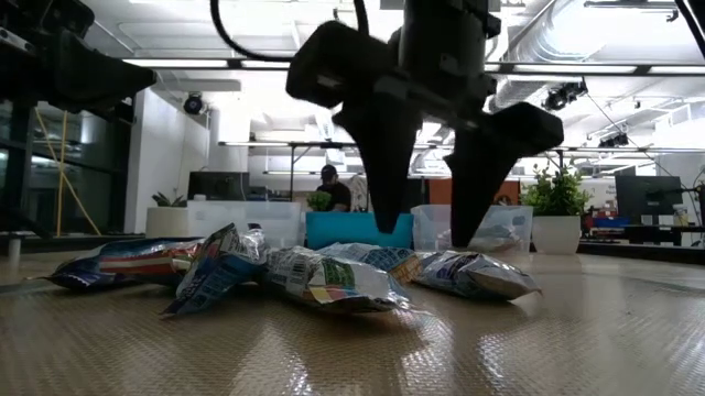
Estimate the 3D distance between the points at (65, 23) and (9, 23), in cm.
4.5
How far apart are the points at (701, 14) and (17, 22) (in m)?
0.646
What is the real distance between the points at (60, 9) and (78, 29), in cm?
2.6
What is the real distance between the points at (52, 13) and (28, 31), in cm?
3.4
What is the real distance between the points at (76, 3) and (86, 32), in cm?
3.6
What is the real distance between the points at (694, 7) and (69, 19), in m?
0.621
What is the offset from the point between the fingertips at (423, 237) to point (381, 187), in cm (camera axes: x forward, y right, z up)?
-1.8, -2.8, 3.0
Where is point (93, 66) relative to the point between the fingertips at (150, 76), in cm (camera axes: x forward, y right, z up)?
-1.3, -4.6, 0.5
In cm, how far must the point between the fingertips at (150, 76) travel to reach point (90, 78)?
4.9
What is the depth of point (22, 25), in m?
0.319
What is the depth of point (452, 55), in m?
0.206
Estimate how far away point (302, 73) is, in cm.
19.2
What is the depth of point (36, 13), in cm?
32.6
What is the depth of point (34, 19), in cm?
32.7
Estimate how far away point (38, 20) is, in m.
0.330
